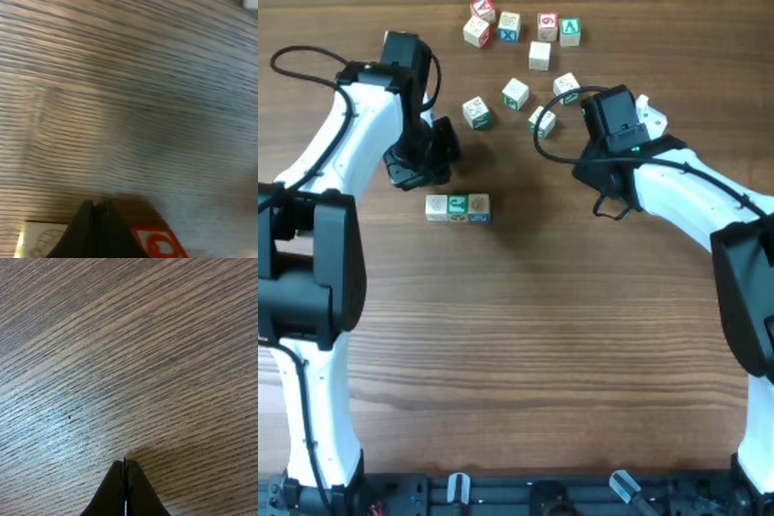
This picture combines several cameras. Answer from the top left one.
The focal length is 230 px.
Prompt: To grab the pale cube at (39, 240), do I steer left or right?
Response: Left.

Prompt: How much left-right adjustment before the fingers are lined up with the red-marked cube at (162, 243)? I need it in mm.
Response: Right by 36mm.

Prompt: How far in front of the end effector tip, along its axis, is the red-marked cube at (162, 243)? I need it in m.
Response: 0.021m.

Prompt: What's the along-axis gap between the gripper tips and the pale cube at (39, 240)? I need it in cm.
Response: 0.7cm.

